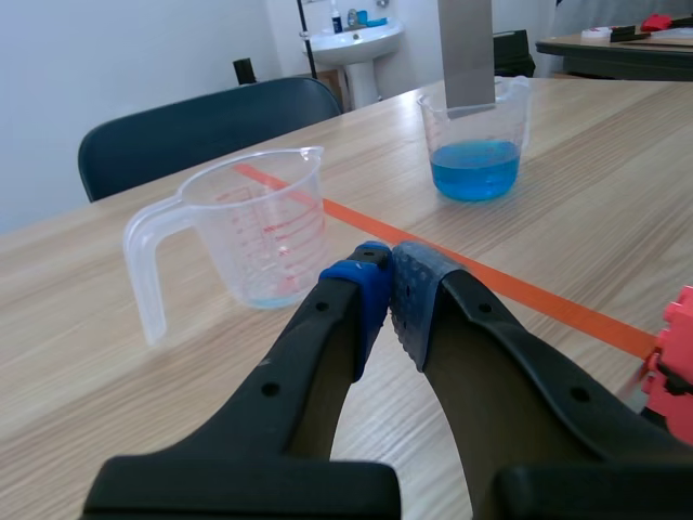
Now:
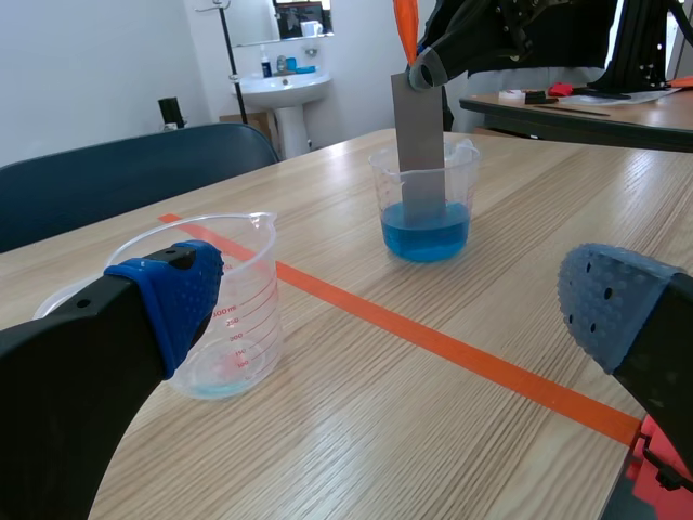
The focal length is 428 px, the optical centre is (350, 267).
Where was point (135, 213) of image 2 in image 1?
[210, 164]
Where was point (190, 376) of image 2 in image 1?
[249, 290]
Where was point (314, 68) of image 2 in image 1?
[385, 20]
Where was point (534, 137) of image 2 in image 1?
[615, 78]
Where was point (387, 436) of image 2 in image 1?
hidden
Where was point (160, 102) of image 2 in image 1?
[235, 63]
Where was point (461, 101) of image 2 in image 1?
[538, 44]
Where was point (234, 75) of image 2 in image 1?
[304, 32]
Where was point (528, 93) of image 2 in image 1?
[616, 30]
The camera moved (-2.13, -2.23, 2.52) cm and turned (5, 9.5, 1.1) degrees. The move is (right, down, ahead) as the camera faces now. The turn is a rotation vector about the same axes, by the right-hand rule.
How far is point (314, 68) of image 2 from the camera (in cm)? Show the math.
In image 1: (385, 20)
Lens distortion: small
With the camera's turn undone = (385, 20) rotated by (-5, -9.5, -1.1) degrees = (310, 67)
Parallax in x = 310 - 314 = -4 px, too small to triangulate
Depth: about 255.7 cm
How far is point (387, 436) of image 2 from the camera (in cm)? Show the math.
In image 1: hidden, so can't triangulate
Depth: about 21.5 cm
